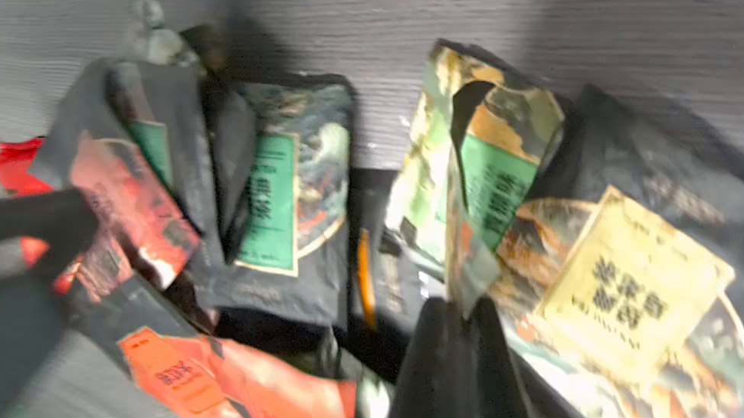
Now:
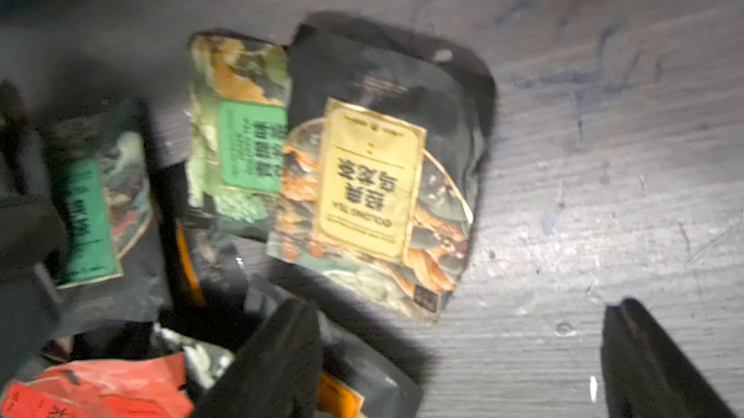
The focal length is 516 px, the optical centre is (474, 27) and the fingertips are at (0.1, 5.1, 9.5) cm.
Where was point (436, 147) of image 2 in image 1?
[739, 294]
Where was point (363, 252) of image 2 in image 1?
[589, 360]
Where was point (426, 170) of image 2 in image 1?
[713, 313]
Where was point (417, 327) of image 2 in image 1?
out of view
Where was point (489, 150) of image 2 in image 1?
out of view
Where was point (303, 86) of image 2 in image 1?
[580, 163]
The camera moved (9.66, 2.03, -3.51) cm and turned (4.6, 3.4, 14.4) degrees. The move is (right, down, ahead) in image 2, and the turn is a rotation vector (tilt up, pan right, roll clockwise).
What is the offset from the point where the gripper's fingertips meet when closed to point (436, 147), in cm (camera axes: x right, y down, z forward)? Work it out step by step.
Same point in image 1: (739, 294)
Lens distortion: small
Corrected for the turn = (739, 294) rotated by (-4.6, -3.4, -14.4) degrees = (774, 266)
Shift in x = 774 − 436 = 338 px
Pixels from centre = 774 − 474 = 300 px
Depth = (focal length × move right − pixels from centre × move ahead) / shift = (516 × 9.66 − 300 × (-3.51)) / 338 = (4984.56 − (-1053)) / 338 = 6037.56 / 338 = 17.9 cm
Right of the camera ≈ -1.3 cm
Down from the camera ≈ 3.8 cm
Offset = (right, down, depth) − fingertips = (-1.3, 3.8, 17.9) − (0.1, 5.1, 9.5) = (-1.4, -1.3, 8.4) cm
Between the fingers? no
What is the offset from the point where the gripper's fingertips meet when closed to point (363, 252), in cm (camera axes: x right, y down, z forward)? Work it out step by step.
Same point in image 1: (589, 360)
Lens distortion: small
Corrected for the turn = (589, 360) rotated by (-4.6, -3.4, -14.4) degrees = (650, 378)
Shift in x = 650 − 363 = 287 px
Pixels from centre = 650 − 474 = 176 px
Depth = (focal length × move right − pixels from centre × move ahead) / shift = (516 × 9.66 − 176 × (-3.51)) / 287 = (4984.56 − (-617.76)) / 287 = 5602.32 / 287 = 19.5 cm
Right of the camera ≈ -4.2 cm
Down from the camera ≈ 7.9 cm
Offset = (right, down, depth) − fingertips = (-4.2, 7.9, 19.5) − (0.1, 5.1, 9.5) = (-4.3, 2.8, 10.0) cm
Between the fingers? no
